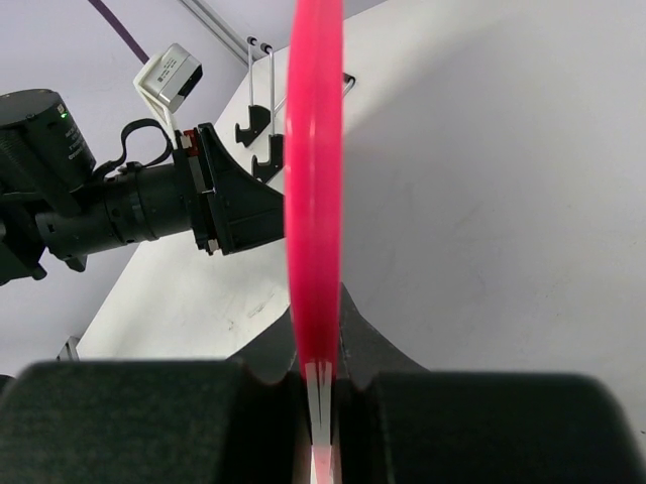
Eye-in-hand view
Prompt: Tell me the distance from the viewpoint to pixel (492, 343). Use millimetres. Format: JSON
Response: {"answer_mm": 228}

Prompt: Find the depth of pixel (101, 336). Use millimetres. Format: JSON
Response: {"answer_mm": 684}

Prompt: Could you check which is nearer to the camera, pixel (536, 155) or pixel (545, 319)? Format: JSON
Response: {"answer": "pixel (545, 319)"}

